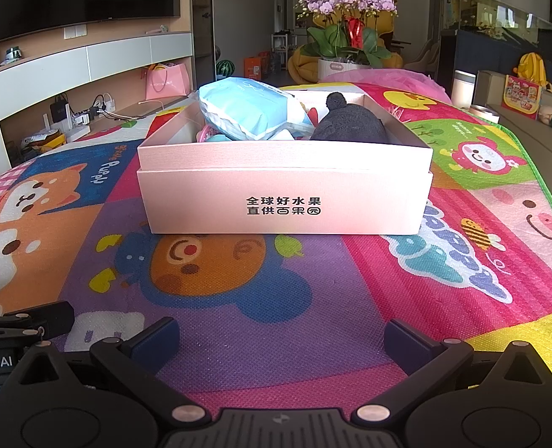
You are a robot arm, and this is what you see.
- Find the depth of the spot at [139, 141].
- ~16.3 inches
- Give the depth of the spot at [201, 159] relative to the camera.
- ~7.5 inches
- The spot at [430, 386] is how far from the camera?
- ~2.4 inches
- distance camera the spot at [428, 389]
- ~2.3 inches
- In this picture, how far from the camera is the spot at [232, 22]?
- ~132.0 inches
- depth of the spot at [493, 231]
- ~9.9 inches
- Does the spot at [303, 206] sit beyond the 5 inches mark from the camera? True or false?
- true
